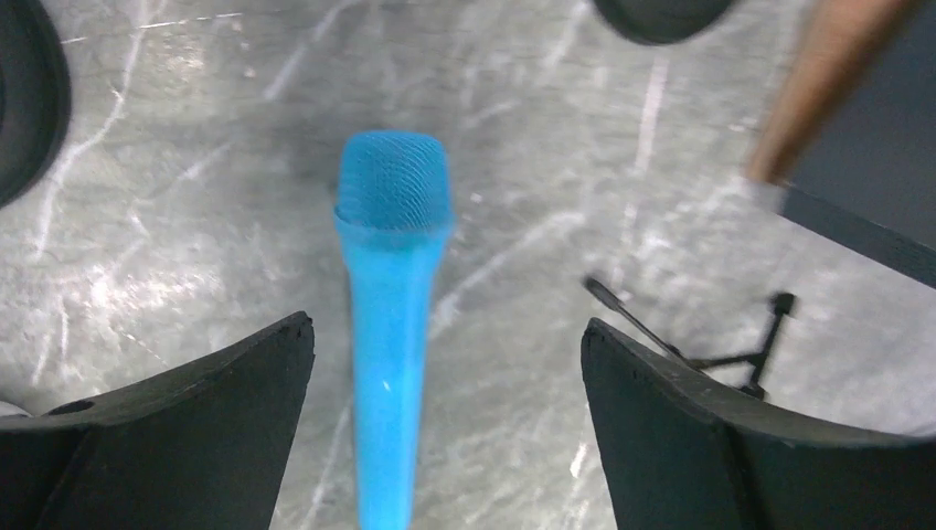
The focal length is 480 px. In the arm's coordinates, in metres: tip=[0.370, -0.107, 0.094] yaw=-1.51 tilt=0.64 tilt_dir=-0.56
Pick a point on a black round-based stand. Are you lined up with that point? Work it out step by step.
Black round-based stand: at (33, 69)
Spot straight below the gripper: (405, 272)
Error right in the image ≈ -0.108 m
Error up in the image ≈ 0.074 m
Image right, in the arm's axes = (cos(yaw), sin(yaw)) = (cos(-1.51), sin(-1.51)) = (0.061, -0.998)
Image up, in the arm's axes = (-sin(yaw), cos(yaw)) = (0.998, 0.061)
Move = error right * image right + error up * image up = -0.108 * (0.061, -0.998) + 0.074 * (0.998, 0.061) = (0.067, 0.112) m
Goal = tip + move = (0.370, -0.107) + (0.067, 0.112) = (0.437, 0.005) m
Length of the move = sqrt(0.067^2 + 0.112^2) = 0.131 m
Lined up (within 0.02 m)? 0.131 >= 0.02, so no
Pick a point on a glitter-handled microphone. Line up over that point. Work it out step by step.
Glitter-handled microphone: at (394, 220)
Spot straight below the gripper: (405, 272)
Error right in the image ≈ -0.005 m
Error up in the image ≈ 0.023 m
Image right, in the arm's axes = (cos(yaw), sin(yaw)) = (cos(-1.51), sin(-1.51)) = (0.061, -0.998)
Image up, in the arm's axes = (-sin(yaw), cos(yaw)) = (0.998, 0.061)
Move = error right * image right + error up * image up = -0.005 * (0.061, -0.998) + 0.023 * (0.998, 0.061) = (0.023, 0.006) m
Goal = tip + move = (0.370, -0.107) + (0.023, 0.006) = (0.393, -0.101) m
Length of the move = sqrt(0.023^2 + 0.006^2) = 0.024 m
Lined up before moving (within 0.02 m)? 0.024 >= 0.02, so no
